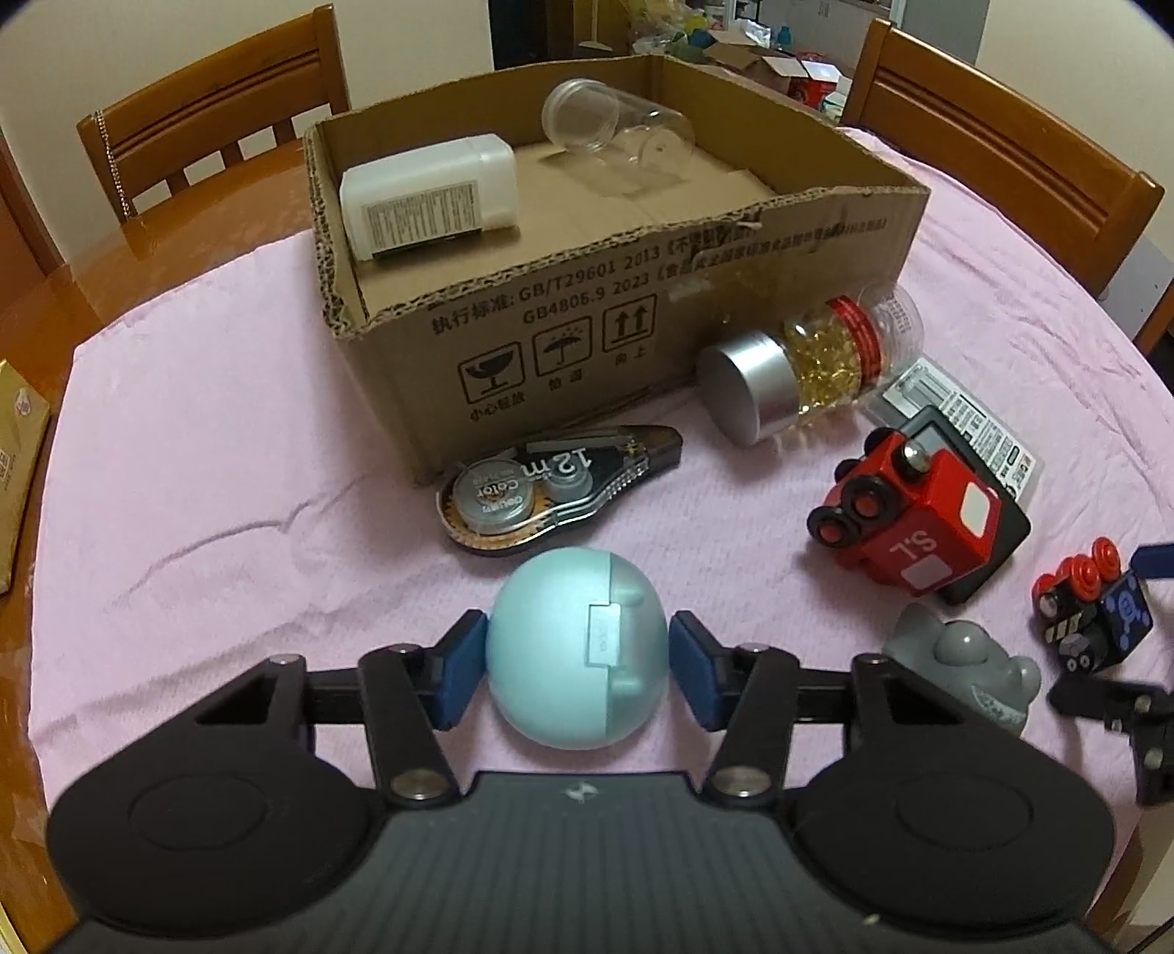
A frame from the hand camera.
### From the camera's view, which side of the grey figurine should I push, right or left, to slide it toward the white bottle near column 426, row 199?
Right

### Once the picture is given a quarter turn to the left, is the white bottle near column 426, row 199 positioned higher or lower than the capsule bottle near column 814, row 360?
Lower

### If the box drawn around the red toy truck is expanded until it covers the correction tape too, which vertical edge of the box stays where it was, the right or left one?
Right

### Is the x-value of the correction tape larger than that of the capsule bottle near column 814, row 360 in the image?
No

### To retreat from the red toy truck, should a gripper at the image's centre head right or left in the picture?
Left

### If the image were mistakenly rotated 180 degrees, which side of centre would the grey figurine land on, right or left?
Left

